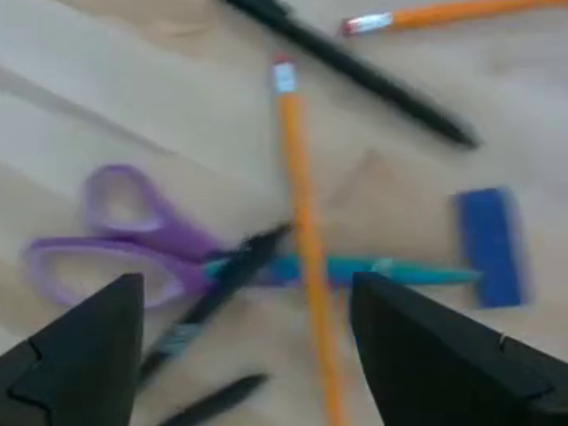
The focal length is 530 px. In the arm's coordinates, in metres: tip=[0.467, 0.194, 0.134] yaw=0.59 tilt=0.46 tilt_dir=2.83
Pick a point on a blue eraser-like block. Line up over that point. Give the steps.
Blue eraser-like block: at (488, 246)
Where the gripper would land: (317, 251)
Gap right in the image: about 0.071 m
Gap up in the image: about 0.003 m
Image right, in the arm's axes = (cos(yaw), sin(yaw)) = (cos(0.59), sin(0.59)) = (0.831, 0.556)
Image up, in the arm's axes = (-sin(yaw), cos(yaw)) = (-0.556, 0.831)
Move = gap right * image right + gap up * image up = 0.071 * (0.831, 0.556) + 0.003 * (-0.556, 0.831) = (0.057, 0.042) m
Target = tip + move = (0.467, 0.194) + (0.057, 0.042) = (0.524, 0.236) m
Length of the move = sqrt(0.057^2 + 0.042^2) = 0.071 m
Lined up to begin with (within 0.02 m)? 0.071 >= 0.02, so no
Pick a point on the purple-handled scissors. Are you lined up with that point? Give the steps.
Purple-handled scissors: at (118, 251)
Where the gripper would land: (317, 251)
Gap right in the image: about -0.099 m
Gap up in the image: about -0.002 m
Image right, in the arm's axes = (cos(yaw), sin(yaw)) = (cos(0.59), sin(0.59)) = (0.831, 0.556)
Image up, in the arm's axes = (-sin(yaw), cos(yaw)) = (-0.556, 0.831)
Move = gap right * image right + gap up * image up = -0.099 * (0.831, 0.556) + (-0.002) * (-0.556, 0.831) = (-0.081, -0.057) m
Target = tip + move = (0.467, 0.194) + (-0.081, -0.057) = (0.386, 0.137) m
Length of the move = sqrt((-0.081)^2 + (-0.057)^2) = 0.099 m
Lined up (within 0.02 m)? 0.099 >= 0.02, so no
